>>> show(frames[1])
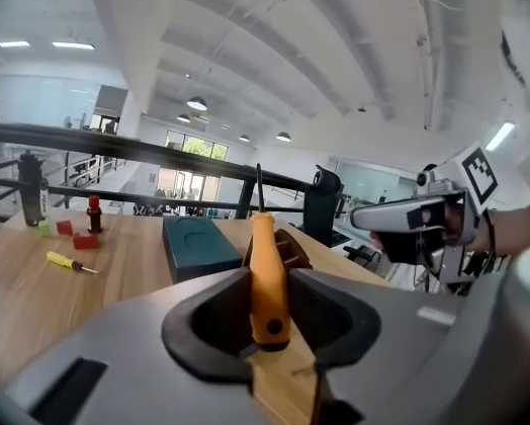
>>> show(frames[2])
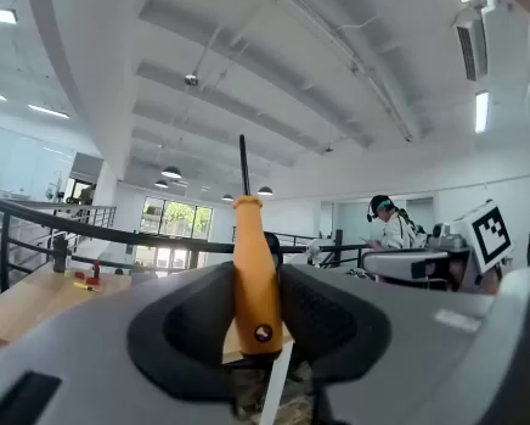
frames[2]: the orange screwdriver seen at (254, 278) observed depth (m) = 0.11
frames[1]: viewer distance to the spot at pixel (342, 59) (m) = 2.08
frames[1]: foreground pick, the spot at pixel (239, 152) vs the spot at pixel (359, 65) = spot at pixel (359, 65)
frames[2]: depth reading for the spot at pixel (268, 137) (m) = 5.03
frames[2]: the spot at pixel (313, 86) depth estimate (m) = 2.87
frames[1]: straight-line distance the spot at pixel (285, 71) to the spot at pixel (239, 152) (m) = 4.10
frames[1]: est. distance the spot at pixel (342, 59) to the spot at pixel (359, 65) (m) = 0.46
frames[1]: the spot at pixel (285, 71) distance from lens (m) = 2.97
